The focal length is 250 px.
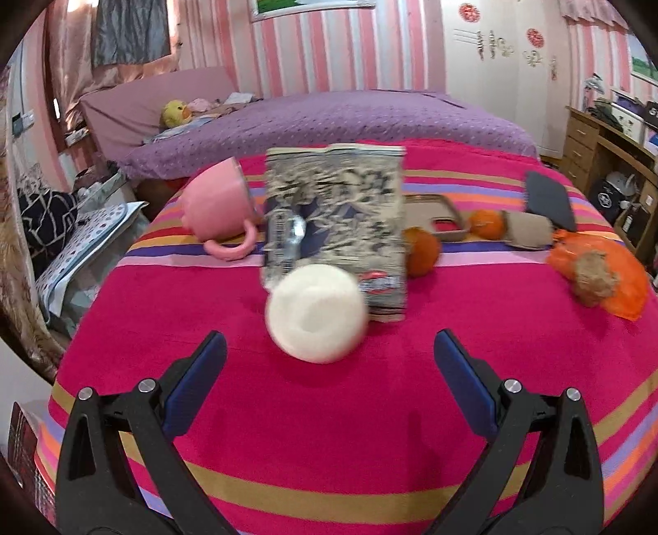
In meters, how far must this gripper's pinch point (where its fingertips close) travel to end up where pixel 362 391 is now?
0.043

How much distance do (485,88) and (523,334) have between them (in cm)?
253.3

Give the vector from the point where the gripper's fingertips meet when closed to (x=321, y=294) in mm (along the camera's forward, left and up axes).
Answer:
(16, 4, 16)

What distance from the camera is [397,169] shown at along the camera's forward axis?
157 mm

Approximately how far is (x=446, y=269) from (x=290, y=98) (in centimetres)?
222.7

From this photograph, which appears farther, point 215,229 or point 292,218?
point 215,229

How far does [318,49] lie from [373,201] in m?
2.897

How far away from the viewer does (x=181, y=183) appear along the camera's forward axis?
103.3 cm

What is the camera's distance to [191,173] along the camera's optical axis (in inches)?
39.37

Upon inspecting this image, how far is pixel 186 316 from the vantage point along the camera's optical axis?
177 millimetres

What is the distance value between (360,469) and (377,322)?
0.096 meters

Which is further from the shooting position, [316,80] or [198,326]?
[316,80]

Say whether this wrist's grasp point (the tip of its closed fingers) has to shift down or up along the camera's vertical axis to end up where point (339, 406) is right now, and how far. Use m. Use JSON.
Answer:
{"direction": "down", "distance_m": 0.044}

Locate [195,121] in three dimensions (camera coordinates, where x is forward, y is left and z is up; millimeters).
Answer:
(1418, 941, 994)

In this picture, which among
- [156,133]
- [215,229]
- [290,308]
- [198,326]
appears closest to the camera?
[290,308]

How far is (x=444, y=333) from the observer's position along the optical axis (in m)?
0.098

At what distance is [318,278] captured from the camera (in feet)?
0.497

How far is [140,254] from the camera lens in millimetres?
247

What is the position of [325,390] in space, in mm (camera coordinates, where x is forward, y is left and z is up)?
(132, 2, -73)

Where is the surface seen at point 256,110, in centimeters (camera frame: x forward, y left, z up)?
(138.6, 46.3, 97.1)

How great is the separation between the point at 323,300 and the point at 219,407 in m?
0.092

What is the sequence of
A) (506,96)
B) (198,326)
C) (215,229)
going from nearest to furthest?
1. (198,326)
2. (215,229)
3. (506,96)

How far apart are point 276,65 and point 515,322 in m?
3.072

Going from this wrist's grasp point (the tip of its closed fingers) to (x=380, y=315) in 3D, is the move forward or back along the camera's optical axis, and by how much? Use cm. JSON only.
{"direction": "forward", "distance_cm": 3.0}

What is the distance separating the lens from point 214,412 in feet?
0.394

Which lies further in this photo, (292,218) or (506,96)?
(506,96)

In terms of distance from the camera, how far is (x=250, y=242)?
223 millimetres
